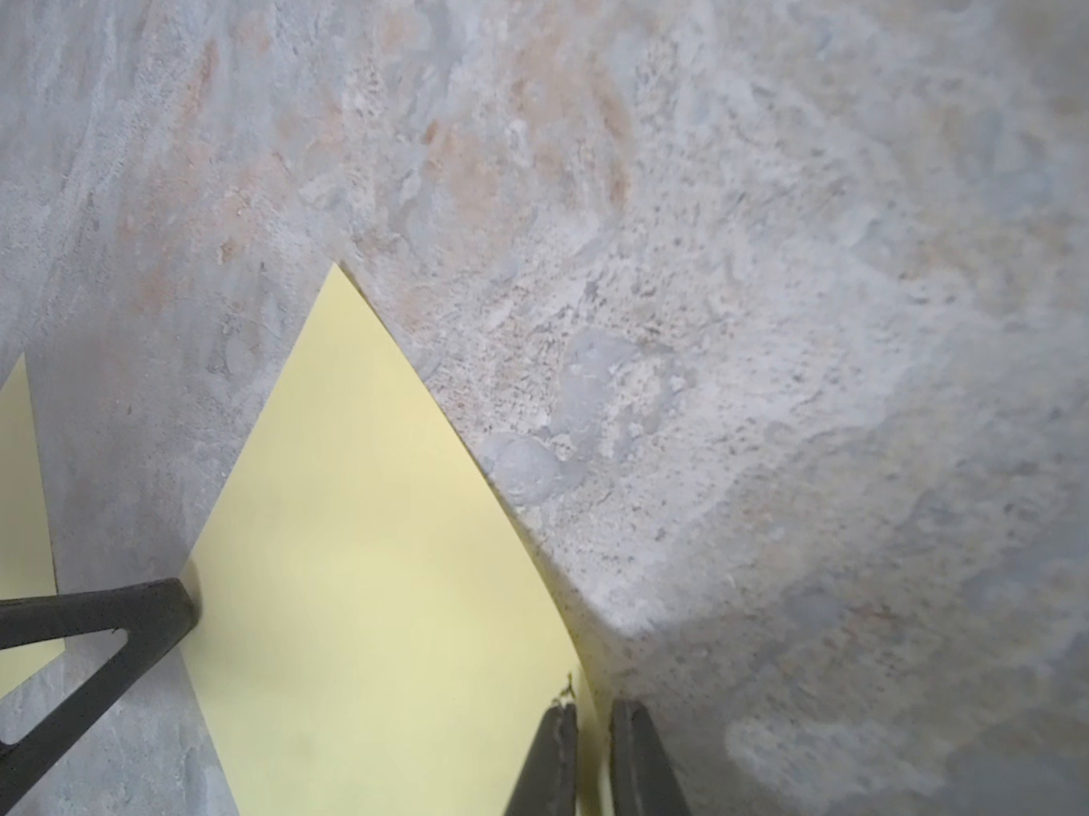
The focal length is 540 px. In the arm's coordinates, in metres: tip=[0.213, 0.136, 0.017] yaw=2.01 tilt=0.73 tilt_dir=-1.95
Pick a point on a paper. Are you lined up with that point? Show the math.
Paper: pixel (3, 519)
Where the gripper would land, going straight down: (620, 705)
Gap right in the image ≈ -0.382 m
Gap up in the image ≈ 0.006 m
Image right, in the arm's axes = (cos(yaw), sin(yaw)) = (cos(2.01), sin(2.01)) = (-0.425, 0.905)
Image up, in the arm's axes = (-sin(yaw), cos(yaw)) = (-0.905, -0.425)
Move = gap right × image right + gap up × image up = -0.382 × (-0.425, 0.905) + 0.006 × (-0.905, -0.425) = (0.157, -0.348) m
Target = tip + move = (0.213, 0.136) + (0.157, -0.348) = (0.370, -0.212) m
Distance to move = √(0.157² + (-0.348)²) = 0.382 m
Lined up (within 0.02 m)? 0.382 ≥ 0.02, so no
